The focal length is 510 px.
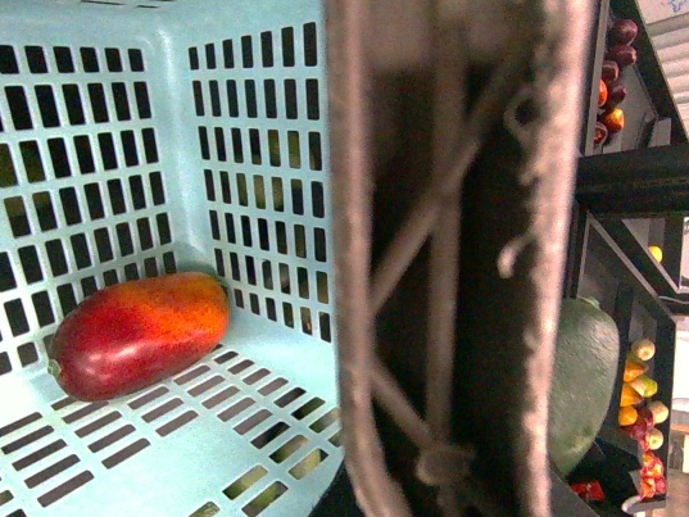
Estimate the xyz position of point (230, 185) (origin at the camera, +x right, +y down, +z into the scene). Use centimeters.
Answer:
(-6.6, -4.3, 30.3)

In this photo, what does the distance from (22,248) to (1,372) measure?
0.07 m

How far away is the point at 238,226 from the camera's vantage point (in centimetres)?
30.8

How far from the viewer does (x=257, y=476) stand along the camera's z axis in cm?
25.0

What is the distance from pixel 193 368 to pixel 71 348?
79 mm

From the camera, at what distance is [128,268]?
32.1cm

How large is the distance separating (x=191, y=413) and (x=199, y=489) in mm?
48

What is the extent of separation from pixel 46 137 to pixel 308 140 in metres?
0.15

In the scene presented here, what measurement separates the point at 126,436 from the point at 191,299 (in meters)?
0.08

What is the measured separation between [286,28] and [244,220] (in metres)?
0.11

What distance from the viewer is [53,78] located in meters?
0.30

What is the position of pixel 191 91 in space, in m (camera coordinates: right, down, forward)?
(-0.088, -0.096, 0.301)

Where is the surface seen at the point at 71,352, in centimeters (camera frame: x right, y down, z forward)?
(-14.1, 4.8, 26.7)

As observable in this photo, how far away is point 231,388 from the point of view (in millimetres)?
316

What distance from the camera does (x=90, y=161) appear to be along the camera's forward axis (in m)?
0.29

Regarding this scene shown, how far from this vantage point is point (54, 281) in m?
0.32

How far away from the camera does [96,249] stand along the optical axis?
0.30m

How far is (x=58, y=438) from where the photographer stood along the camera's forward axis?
0.27 m
